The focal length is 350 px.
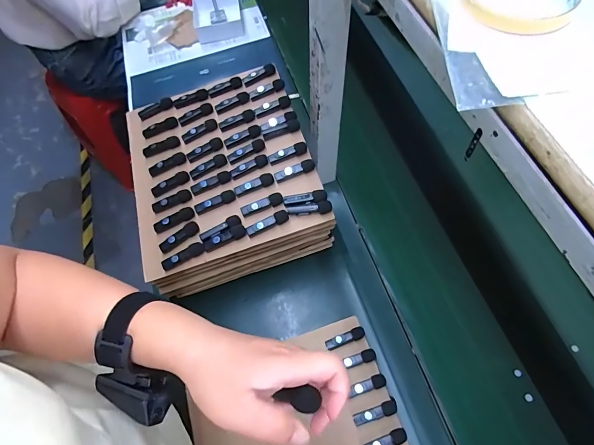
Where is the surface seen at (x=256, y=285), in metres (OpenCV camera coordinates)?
(-0.074, 0.116, 0.648)

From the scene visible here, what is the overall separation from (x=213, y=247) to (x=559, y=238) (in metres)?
0.42

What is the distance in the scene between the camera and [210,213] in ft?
1.82

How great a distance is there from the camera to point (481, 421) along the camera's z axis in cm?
56.0

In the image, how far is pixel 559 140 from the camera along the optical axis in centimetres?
21.2

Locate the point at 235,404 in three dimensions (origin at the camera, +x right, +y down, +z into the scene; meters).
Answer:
(-0.041, 0.123, 0.237)

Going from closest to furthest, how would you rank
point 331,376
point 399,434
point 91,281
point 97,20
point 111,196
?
1. point 331,376
2. point 91,281
3. point 399,434
4. point 97,20
5. point 111,196

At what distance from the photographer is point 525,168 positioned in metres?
0.24

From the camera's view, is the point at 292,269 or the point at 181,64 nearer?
the point at 292,269

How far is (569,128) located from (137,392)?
36.9 centimetres

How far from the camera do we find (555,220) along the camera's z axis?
226 mm

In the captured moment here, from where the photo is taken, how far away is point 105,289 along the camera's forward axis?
12.22 inches

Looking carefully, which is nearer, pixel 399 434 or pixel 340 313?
pixel 399 434

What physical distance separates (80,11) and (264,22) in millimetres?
479

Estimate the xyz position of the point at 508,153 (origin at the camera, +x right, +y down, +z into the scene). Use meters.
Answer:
(0.148, -0.048, 0.248)

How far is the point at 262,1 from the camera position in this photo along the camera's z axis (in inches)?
40.83

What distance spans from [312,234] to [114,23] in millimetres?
867

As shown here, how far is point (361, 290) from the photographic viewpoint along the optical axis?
0.65 metres

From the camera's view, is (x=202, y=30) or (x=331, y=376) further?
(x=202, y=30)

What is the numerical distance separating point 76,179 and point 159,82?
3.322 ft

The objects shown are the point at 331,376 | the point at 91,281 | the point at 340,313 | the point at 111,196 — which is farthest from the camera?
the point at 111,196

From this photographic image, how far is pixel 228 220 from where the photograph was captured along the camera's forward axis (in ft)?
1.74

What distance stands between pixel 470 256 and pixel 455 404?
11.40 inches
